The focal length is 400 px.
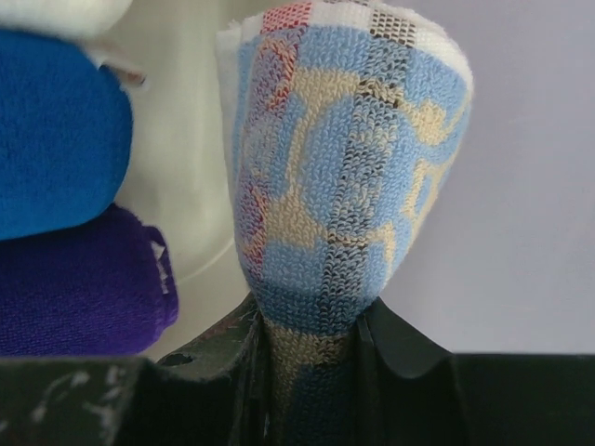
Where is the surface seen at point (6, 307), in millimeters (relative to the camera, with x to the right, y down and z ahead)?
(-98, 28, 143)

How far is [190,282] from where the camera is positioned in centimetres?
26.2

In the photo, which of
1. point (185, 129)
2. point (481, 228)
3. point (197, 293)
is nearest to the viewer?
point (185, 129)

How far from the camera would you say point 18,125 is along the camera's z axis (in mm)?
122

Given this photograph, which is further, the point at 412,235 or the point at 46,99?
the point at 46,99

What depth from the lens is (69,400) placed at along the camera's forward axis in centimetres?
3.3

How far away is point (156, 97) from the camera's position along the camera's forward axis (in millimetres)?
207

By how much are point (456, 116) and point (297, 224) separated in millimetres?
46

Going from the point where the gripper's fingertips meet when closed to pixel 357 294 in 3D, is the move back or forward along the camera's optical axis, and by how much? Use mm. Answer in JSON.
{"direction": "back", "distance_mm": 55}

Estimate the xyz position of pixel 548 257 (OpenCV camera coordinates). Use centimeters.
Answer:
(18.9, 2.6, 28.7)

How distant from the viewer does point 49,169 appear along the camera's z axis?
0.430 feet

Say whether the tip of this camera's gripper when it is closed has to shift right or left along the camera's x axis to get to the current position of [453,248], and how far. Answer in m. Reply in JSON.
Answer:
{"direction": "right", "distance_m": 0.113}

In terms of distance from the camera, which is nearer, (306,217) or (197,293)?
(306,217)

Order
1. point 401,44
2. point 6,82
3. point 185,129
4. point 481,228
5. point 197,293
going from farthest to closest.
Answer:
1. point 481,228
2. point 197,293
3. point 185,129
4. point 6,82
5. point 401,44

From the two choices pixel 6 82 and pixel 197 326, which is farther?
pixel 197 326

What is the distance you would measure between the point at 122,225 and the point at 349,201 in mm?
125

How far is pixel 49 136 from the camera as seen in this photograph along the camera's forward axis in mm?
127

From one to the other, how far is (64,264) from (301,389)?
10.7 centimetres

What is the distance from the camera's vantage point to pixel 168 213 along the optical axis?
0.770 ft

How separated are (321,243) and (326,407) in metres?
0.04

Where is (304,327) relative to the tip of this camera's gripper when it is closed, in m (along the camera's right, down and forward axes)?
(-0.007, 0.003, -0.054)

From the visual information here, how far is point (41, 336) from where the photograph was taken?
0.15 meters

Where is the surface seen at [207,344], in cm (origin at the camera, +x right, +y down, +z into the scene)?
(-1.8, 2.5, 8.4)

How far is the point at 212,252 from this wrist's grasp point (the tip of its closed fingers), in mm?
133

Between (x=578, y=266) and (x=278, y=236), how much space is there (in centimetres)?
29.0

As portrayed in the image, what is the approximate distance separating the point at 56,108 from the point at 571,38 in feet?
0.95

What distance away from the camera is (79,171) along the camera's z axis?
13.8 cm
